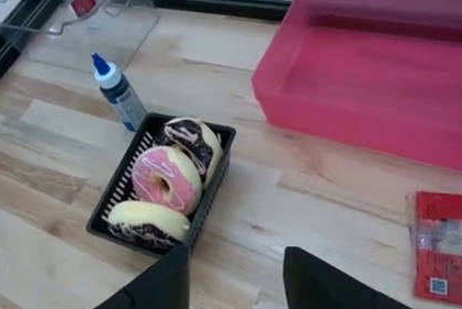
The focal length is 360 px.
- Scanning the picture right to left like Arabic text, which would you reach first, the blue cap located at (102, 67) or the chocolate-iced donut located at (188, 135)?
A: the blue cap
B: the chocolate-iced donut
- B
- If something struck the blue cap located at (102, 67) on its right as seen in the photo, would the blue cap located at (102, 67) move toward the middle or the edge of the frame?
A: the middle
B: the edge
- B
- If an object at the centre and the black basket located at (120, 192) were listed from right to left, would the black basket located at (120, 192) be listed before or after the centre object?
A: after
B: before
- A
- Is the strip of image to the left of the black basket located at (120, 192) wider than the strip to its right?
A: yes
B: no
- B
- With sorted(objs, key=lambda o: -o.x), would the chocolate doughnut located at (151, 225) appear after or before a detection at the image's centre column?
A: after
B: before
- A
